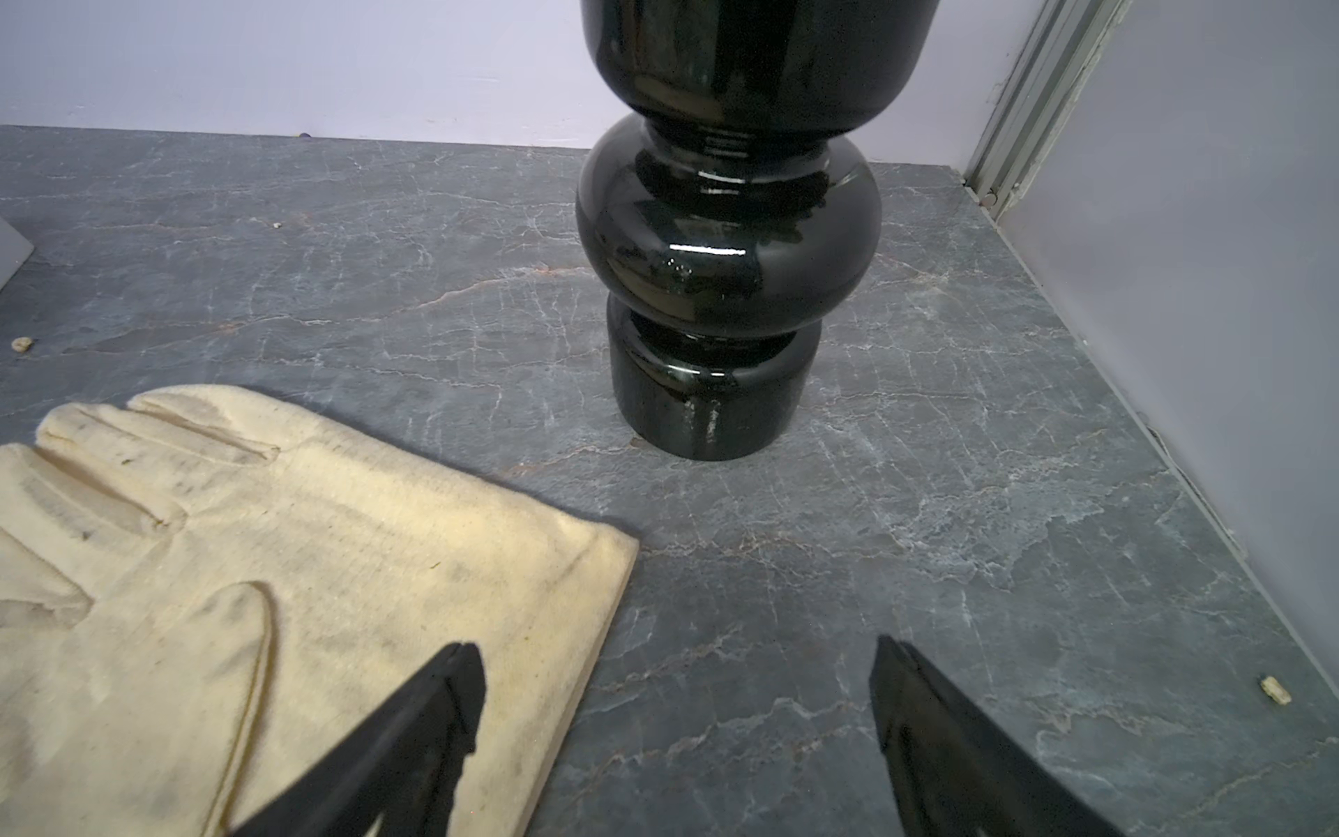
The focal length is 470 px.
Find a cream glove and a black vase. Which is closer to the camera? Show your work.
Cream glove: pixel (305, 581), depth ~ 16.2 cm
Black vase: pixel (725, 238), depth ~ 13.4 cm
Depths: 13.4 < 16.2
Closer: black vase
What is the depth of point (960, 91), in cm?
34.7
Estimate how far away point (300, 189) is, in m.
0.336
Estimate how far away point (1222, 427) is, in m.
0.232
